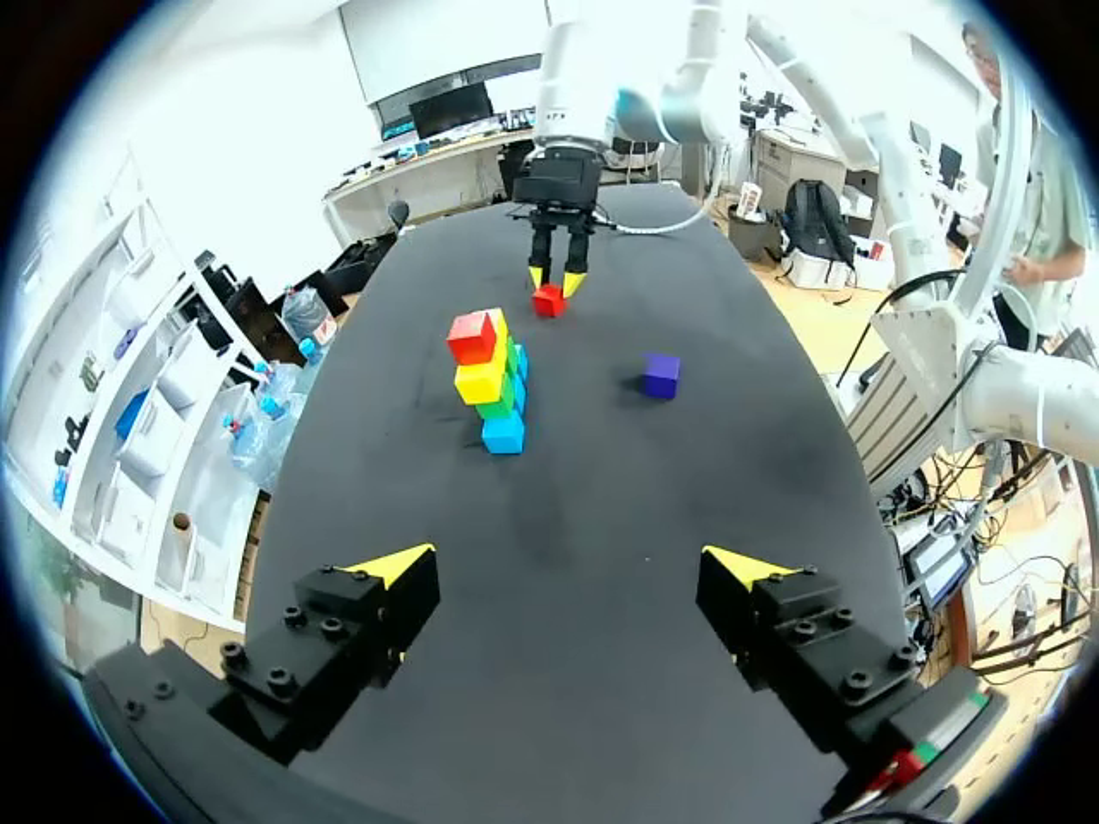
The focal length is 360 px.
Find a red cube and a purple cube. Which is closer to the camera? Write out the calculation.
Red cube: pixel (471, 339), depth ≈ 26.7 cm
Purple cube: pixel (661, 369), depth ≈ 33.4 cm
Compare the depths: 26.7 < 33.4
Closer to the camera: red cube
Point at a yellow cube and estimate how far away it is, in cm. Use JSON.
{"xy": [478, 381], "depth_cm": 28.2}
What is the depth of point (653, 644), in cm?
22.5
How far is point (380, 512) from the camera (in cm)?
32.0
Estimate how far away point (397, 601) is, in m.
0.08
